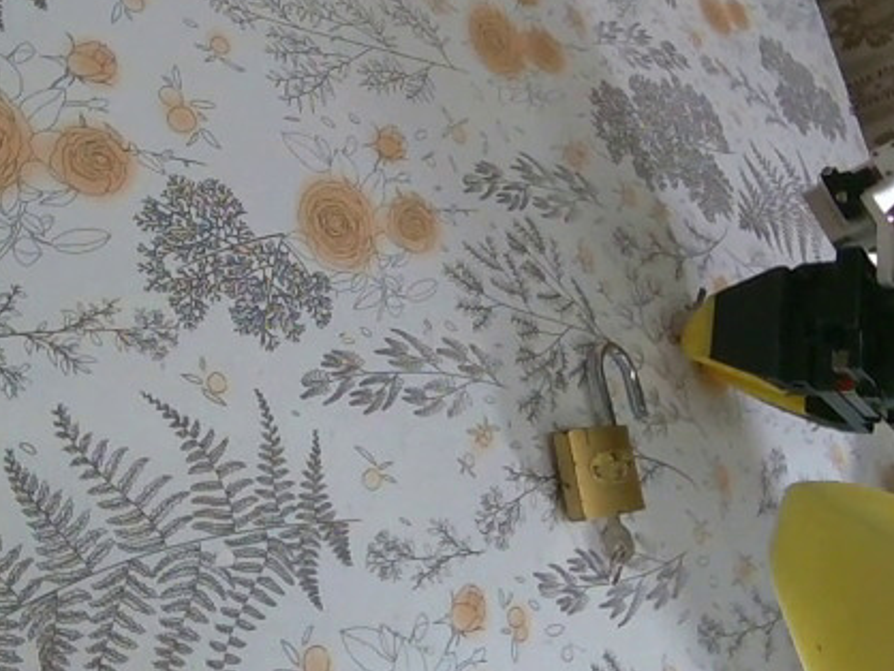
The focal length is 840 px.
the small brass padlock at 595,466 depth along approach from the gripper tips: 22 cm.
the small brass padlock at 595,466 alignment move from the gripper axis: Right 11 cm; down 18 cm.
